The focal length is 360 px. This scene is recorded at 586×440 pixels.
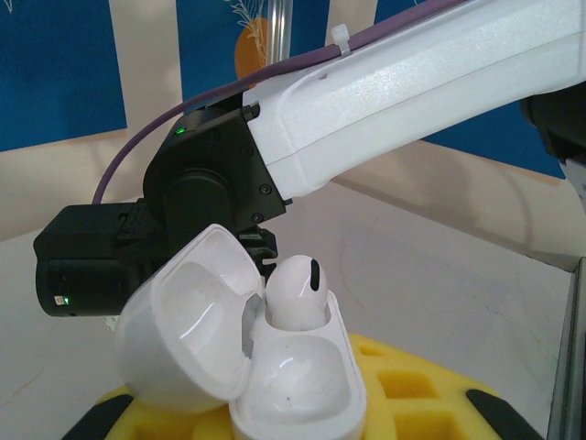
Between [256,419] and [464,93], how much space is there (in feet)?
0.599

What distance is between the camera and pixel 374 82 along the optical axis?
0.173 metres

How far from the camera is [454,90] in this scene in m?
0.179

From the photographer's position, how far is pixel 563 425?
359 mm

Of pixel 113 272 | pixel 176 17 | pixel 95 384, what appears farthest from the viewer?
pixel 176 17

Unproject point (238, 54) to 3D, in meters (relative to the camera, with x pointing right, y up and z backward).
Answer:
(-0.123, 0.369, -0.804)

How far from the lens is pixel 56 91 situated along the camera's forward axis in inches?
21.48

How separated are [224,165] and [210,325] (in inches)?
5.00

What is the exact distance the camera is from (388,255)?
23.59 inches

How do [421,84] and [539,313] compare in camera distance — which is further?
[539,313]

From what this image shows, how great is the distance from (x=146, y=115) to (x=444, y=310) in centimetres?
61.2

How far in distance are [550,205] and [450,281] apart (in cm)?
27.7

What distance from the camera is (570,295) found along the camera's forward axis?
0.545 meters

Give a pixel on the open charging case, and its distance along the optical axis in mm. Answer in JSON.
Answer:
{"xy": [276, 368], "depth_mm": 62}

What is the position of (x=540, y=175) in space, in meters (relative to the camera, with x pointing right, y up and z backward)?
(0.446, 0.079, -0.643)

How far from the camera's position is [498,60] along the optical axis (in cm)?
17.4

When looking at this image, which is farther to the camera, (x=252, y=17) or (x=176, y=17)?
(x=252, y=17)

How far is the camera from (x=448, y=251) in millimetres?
623
